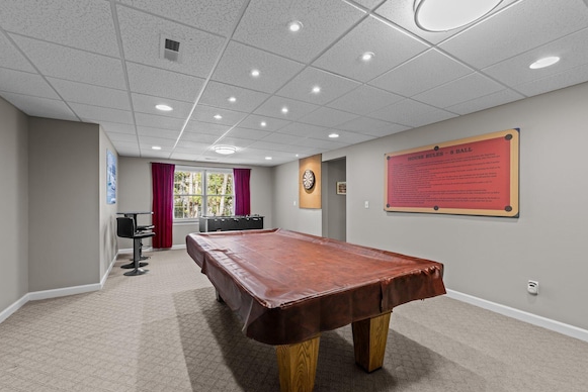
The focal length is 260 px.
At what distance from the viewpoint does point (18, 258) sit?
293cm

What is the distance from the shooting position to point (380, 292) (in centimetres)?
154

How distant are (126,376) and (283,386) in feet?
3.79

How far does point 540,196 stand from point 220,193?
667 centimetres

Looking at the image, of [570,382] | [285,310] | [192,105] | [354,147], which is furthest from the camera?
[354,147]

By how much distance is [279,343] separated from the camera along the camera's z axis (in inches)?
46.6

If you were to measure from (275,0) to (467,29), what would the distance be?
1.19 meters

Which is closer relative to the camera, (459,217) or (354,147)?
(459,217)

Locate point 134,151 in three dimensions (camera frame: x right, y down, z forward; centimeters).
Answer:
(-345, -97, 557)

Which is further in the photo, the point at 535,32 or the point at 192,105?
the point at 192,105

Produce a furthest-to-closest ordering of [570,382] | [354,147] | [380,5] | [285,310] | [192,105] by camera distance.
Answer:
[354,147] → [192,105] → [570,382] → [380,5] → [285,310]

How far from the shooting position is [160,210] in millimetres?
6444

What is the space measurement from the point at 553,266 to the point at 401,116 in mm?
2177

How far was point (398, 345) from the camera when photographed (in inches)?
88.7

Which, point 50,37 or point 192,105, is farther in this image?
point 192,105

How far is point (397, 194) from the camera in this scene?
13.3ft

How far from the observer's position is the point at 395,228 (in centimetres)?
410

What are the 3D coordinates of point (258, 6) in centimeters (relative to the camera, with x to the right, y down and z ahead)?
(-19, -103, 142)

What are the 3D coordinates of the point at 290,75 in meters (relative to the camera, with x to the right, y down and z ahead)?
(-0.03, -1.02, 2.21)

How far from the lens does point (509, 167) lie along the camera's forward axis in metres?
2.86

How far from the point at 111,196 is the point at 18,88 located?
2543 millimetres

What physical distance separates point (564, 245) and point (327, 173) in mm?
4052

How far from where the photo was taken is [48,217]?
127 inches
